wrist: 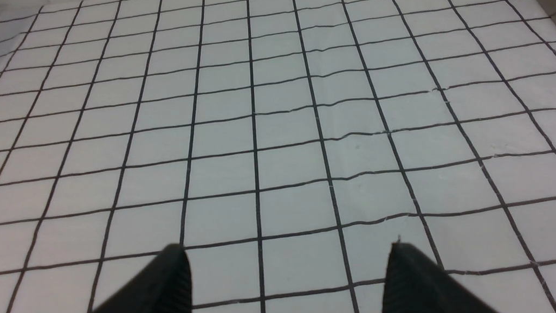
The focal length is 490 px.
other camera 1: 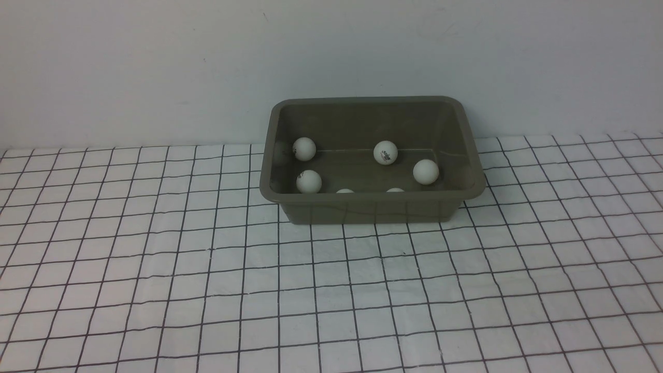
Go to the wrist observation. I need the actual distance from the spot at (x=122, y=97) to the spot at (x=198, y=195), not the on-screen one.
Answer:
about 141 mm
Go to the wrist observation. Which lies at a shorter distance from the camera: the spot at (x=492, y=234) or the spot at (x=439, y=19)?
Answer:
the spot at (x=492, y=234)
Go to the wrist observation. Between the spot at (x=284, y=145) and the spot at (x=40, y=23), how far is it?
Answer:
about 340 mm
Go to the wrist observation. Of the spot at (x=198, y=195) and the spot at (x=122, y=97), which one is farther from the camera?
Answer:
the spot at (x=122, y=97)
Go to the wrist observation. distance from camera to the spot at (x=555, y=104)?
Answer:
about 340 mm
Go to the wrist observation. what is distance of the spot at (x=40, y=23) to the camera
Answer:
about 523 mm
